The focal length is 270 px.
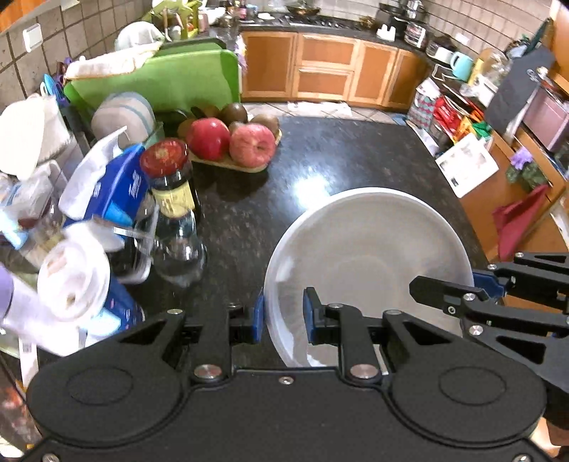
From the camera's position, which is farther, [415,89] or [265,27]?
[415,89]

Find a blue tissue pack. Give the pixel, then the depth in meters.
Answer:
[121, 188], 0.319 meters

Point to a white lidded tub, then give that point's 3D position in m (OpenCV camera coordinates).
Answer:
(74, 280), at (-0.196, 0.046, 0.184)

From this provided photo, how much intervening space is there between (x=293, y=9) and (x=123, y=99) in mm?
2561

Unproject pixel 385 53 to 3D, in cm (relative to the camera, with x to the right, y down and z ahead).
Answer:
(100.7, -181.8, 214.6)

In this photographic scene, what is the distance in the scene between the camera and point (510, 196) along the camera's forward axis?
1.213m

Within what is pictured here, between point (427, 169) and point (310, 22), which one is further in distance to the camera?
point (310, 22)

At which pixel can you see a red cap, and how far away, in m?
(165, 157), 0.312 m

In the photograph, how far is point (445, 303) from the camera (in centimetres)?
13.2

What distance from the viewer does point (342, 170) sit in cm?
51.7

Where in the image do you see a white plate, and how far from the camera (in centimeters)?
(366, 256), 19.0 centimeters

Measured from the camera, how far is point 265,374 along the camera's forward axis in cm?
6.0

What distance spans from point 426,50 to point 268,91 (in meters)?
1.694

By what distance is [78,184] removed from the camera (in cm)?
26.8

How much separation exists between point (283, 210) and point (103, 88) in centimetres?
51.0

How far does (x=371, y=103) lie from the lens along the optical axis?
2693mm

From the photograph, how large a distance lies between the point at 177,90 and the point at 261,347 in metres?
0.550

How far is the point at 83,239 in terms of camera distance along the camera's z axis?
217mm

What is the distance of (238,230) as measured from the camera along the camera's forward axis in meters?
0.416

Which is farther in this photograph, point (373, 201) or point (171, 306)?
point (171, 306)

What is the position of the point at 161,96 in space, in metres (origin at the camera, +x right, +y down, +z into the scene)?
(-0.294, -0.315, 0.514)
